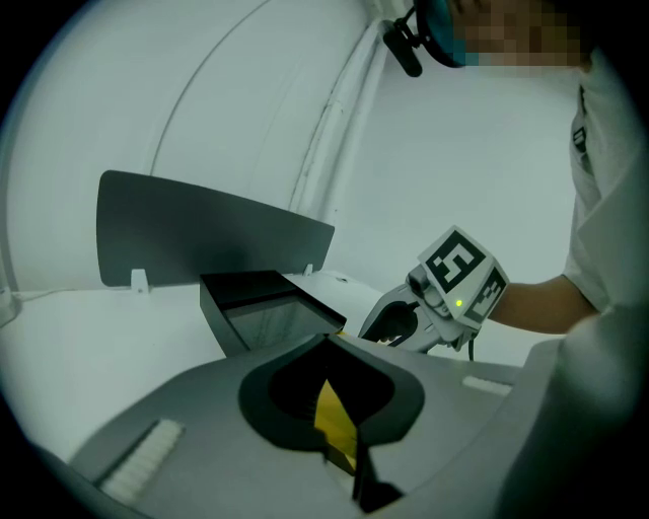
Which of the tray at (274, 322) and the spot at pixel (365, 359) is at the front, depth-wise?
spot at pixel (365, 359)
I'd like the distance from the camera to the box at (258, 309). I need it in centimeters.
26.6
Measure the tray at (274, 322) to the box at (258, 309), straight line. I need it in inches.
1.7
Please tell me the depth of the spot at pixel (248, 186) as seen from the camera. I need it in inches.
18.6
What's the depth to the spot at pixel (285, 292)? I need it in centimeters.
34.3
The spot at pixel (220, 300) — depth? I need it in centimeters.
22.6
